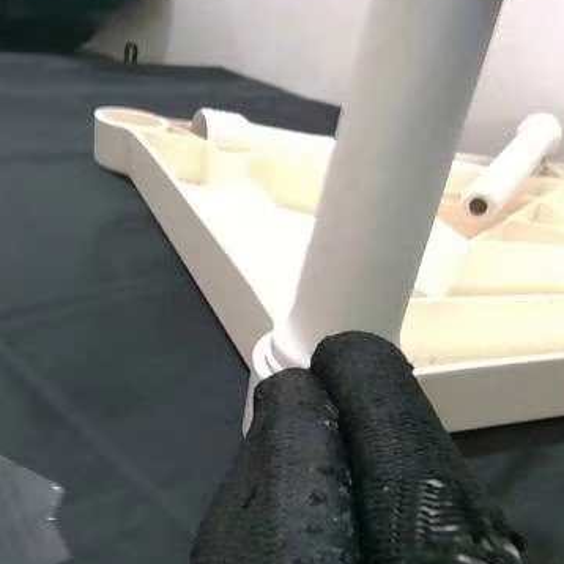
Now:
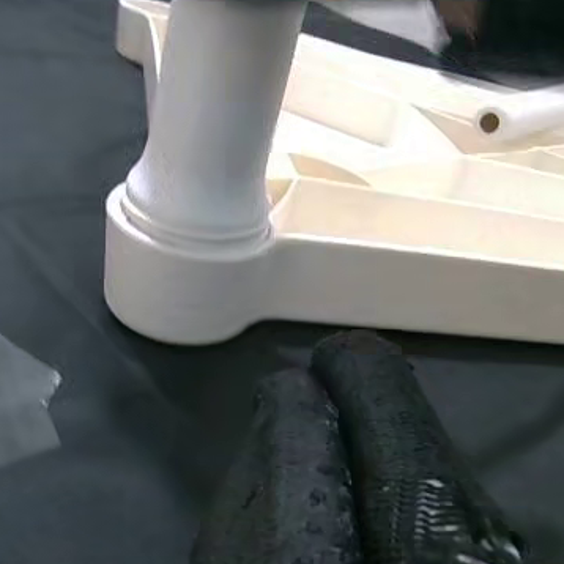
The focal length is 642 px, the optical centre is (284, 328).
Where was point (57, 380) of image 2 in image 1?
[61, 494]
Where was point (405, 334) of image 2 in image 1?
hidden
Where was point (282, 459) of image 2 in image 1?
on the gripper
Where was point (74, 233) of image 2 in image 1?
[57, 343]
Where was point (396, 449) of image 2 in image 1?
on the gripper
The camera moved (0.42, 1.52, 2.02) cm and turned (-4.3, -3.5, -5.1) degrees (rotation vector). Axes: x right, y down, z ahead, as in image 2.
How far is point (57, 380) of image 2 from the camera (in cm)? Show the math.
Same point in image 1: (61, 494)
Lens distortion: small
Corrected for the turn = (61, 494) rotated by (4.3, 3.5, 5.1) degrees = (96, 423)
Parallax in y = 423 - 380 = 43 px
Pixels from centre = 423 - 328 = 95 px
Depth = (focal length * move down - pixels from centre * move ahead) / parallax = (642 * 1.52 - 95 * 2.02) / 43 = (975.84 - 191.9) / 43 = 783.94 / 43 = 18.2 cm
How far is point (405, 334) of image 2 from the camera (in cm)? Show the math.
Same point in image 1: hidden, so can't triangulate
Depth by eye ≈ 24.3 cm
